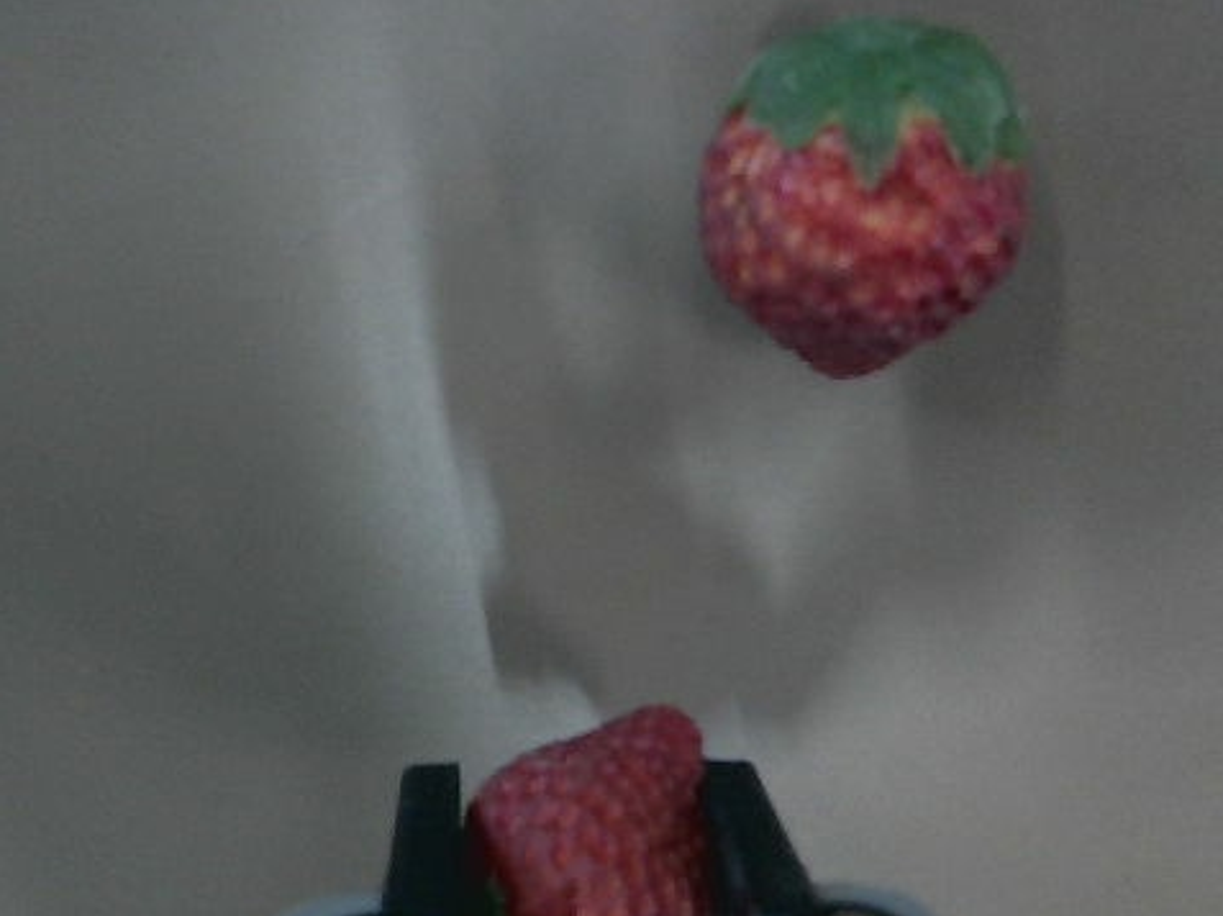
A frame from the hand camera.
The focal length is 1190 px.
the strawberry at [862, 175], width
Somewhere near 0.03 meters.

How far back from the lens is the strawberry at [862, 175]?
Depth: 0.11 meters.

